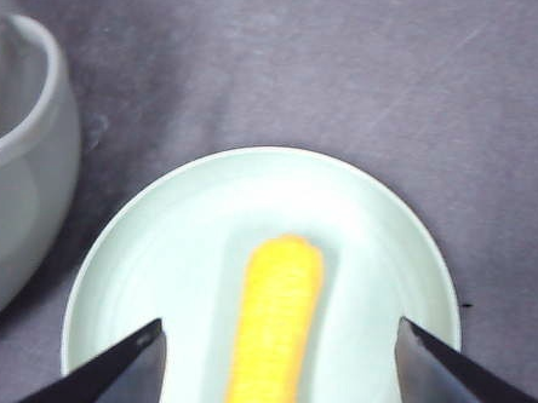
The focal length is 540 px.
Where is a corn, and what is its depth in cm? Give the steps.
Location: (285, 270)
Edge pixels: (232, 372), (297, 382)
Span in pixels = √((297 - 232)² + (382 - 372)²) = 66 px
Physical span ≈ 3.2 cm
Distance = focal length · physical span / span in pixels = 540 · 3.2 / 66 = 26.2 cm
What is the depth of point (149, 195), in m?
0.308
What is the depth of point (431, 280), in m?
0.287
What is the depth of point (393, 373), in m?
0.286
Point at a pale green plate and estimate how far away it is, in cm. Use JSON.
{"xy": [169, 259], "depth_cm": 31.3}
